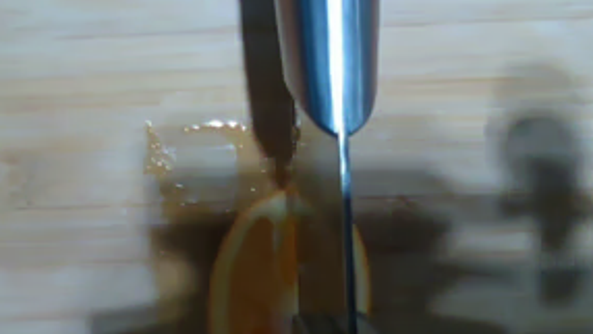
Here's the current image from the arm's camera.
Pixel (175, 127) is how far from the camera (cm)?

approx. 31 cm

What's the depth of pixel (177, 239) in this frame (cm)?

approx. 32 cm

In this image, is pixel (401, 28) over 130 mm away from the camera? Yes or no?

yes

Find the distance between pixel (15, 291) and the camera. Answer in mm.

approx. 314 mm

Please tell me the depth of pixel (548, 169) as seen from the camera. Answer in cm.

approx. 33 cm

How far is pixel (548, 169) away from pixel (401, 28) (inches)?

approx. 3 in

